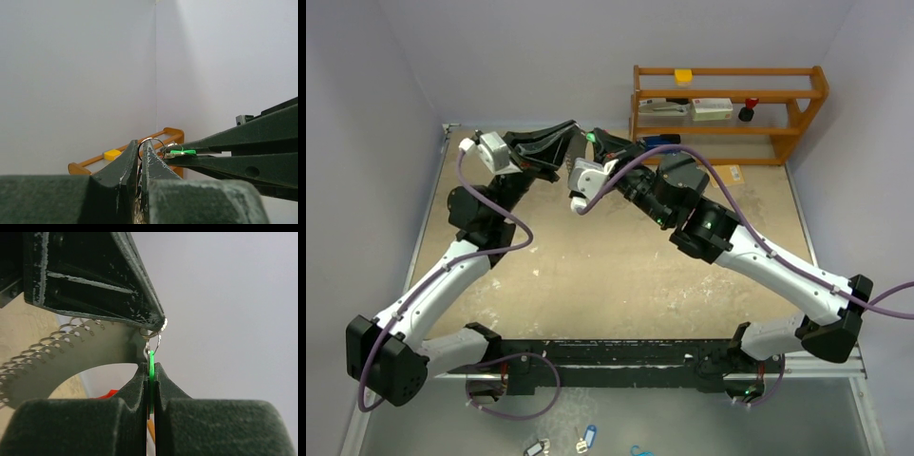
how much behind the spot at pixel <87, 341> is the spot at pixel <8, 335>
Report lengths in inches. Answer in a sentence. It's 14.8 inches deeper.
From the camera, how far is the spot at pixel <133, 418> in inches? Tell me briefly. Estimated at 1.8 inches.
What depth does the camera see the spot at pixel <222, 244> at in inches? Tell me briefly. Looks like 21.9 inches.
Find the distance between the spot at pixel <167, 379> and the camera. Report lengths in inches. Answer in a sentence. It's 4.2 inches away.
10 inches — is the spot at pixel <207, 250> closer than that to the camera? no
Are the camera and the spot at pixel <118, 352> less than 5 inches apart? no
